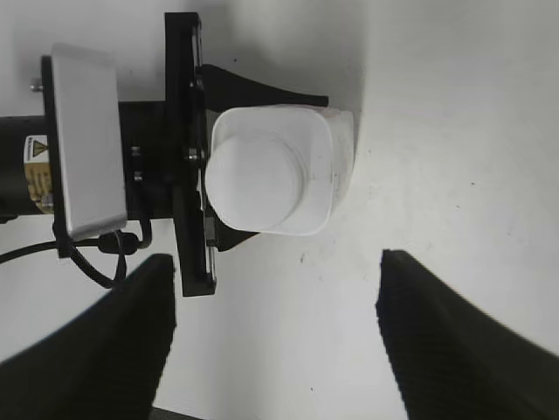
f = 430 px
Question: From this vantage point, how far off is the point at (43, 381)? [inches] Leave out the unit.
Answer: 2.6

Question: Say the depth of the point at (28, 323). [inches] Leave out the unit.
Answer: 15.6

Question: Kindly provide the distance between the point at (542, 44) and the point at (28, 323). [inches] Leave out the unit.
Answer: 17.9

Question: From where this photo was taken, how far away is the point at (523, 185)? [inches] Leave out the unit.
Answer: 9.9

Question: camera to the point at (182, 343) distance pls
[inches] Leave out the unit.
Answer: 13.8

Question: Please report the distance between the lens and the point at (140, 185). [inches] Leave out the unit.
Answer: 8.4

